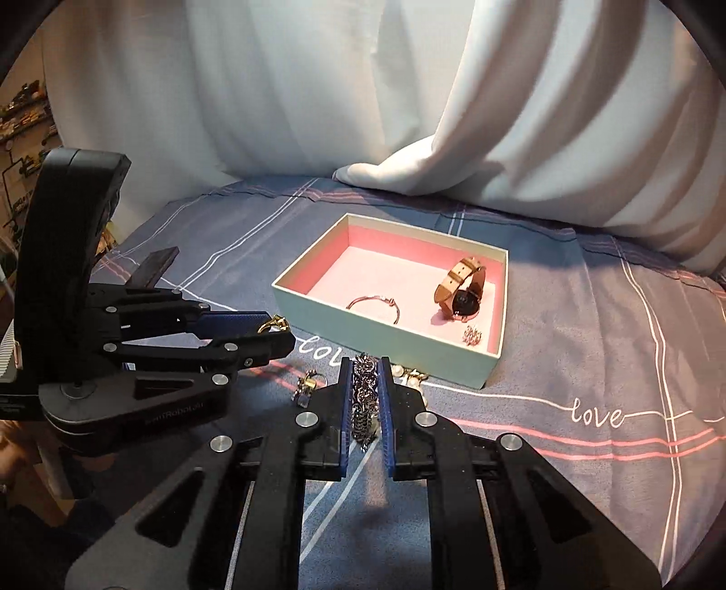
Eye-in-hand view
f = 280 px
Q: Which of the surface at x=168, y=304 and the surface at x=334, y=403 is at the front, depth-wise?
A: surface at x=334, y=403
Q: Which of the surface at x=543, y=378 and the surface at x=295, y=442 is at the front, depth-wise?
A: surface at x=295, y=442
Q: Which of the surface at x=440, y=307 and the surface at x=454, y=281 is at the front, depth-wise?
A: surface at x=454, y=281
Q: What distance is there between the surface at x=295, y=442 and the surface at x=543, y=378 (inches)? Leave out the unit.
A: 9.2
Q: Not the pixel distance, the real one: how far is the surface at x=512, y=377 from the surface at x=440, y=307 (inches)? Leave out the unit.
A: 4.2
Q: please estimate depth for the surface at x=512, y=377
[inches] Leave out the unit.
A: 8.4
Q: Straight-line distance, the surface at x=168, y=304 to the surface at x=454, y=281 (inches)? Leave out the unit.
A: 9.0
